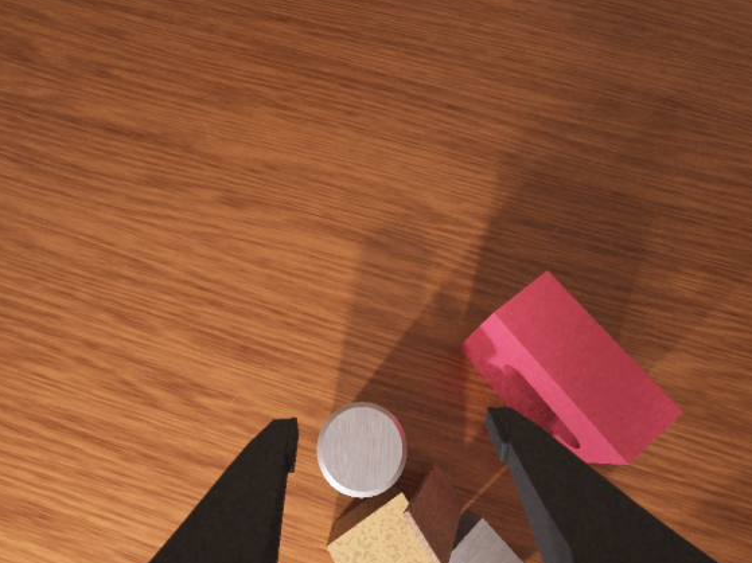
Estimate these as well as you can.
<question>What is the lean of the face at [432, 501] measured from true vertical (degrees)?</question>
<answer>22</answer>
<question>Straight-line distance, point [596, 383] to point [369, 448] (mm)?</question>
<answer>177</answer>
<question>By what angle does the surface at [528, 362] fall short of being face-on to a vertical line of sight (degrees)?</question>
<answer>89</answer>
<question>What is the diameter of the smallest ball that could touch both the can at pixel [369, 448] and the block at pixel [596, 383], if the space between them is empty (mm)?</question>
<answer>110</answer>
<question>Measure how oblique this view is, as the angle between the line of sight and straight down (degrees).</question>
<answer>21</answer>
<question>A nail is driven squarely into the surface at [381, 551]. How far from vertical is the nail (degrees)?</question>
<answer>0</answer>
